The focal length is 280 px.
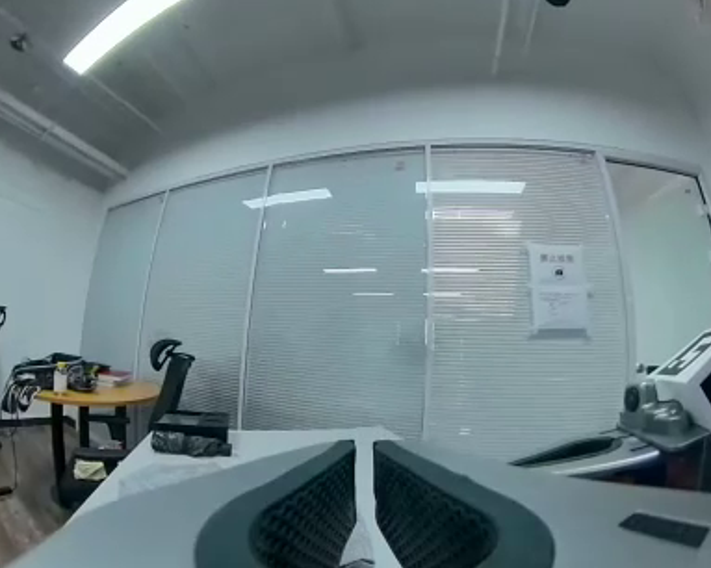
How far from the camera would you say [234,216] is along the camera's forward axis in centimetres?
191.7

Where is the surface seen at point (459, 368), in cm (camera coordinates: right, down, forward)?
(52.5, 42.2, 132.2)

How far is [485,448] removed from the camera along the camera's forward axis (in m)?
1.186

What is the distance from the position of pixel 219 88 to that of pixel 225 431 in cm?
310.3

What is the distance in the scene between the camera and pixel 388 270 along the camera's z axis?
1.538m

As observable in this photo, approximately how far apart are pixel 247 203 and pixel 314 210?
546 millimetres

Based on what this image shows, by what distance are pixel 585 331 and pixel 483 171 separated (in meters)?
1.068

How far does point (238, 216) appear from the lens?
1907 millimetres

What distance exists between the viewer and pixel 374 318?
1492 millimetres

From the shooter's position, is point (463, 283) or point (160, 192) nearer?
point (463, 283)

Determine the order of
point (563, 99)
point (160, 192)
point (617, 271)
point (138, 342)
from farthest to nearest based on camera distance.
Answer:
point (160, 192) → point (138, 342) → point (563, 99) → point (617, 271)

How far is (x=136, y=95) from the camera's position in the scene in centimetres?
231.8

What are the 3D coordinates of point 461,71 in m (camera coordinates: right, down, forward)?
(0.781, -1.615, 1.787)

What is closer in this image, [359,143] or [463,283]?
[463,283]

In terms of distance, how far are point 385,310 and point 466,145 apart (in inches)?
45.32

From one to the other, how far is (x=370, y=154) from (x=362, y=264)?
2.491 feet

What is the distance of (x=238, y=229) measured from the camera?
187.7cm

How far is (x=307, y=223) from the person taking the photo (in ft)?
5.713

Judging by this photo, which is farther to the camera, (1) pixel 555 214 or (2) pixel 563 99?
(2) pixel 563 99

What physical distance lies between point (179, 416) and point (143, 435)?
1477 mm

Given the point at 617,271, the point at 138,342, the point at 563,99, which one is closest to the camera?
the point at 617,271

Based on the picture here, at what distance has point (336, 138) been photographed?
6.130 feet

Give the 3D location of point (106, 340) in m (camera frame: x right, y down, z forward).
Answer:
(-2.234, 0.466, 2.007)
